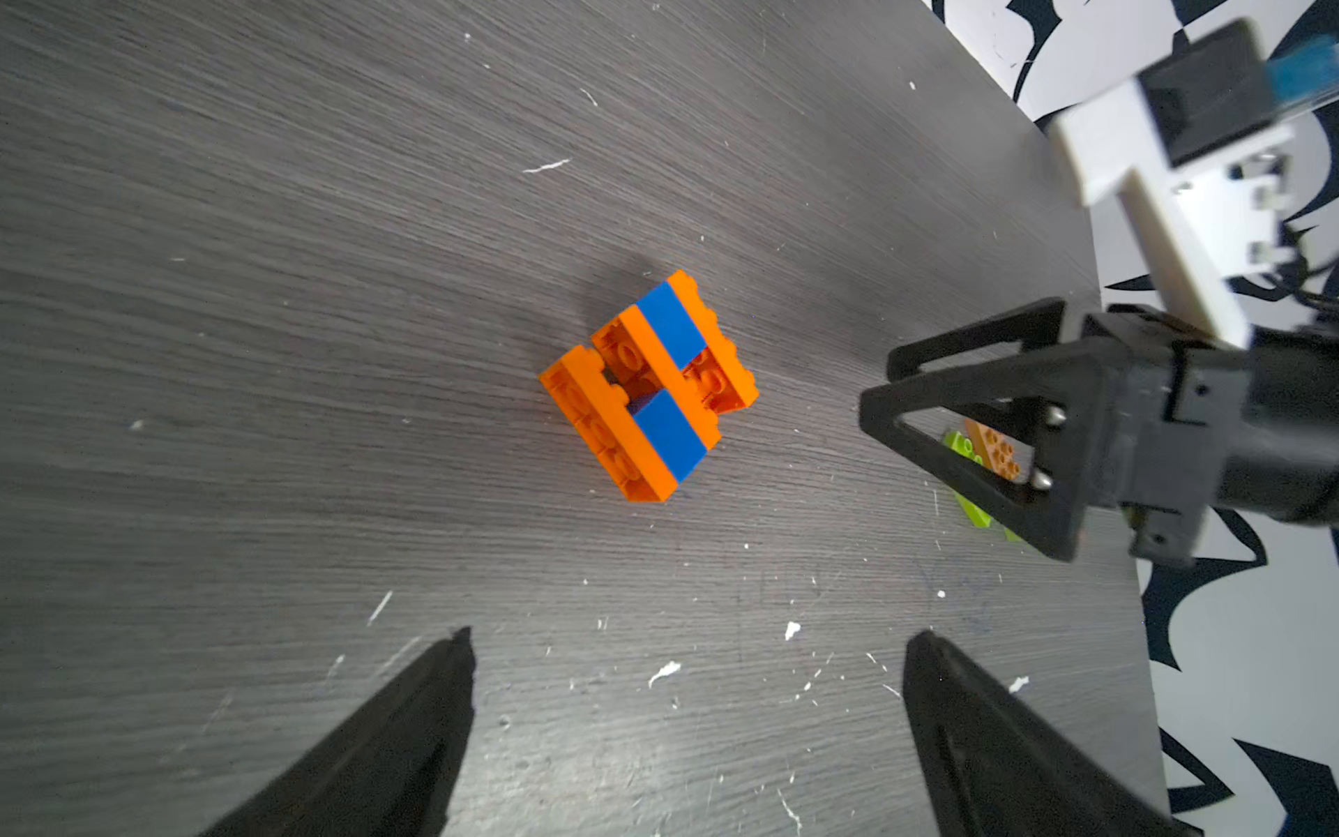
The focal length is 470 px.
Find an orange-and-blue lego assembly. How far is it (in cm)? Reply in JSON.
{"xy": [644, 420], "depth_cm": 18.1}
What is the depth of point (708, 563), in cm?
22.3
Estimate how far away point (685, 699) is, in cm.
20.5
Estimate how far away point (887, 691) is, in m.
0.272
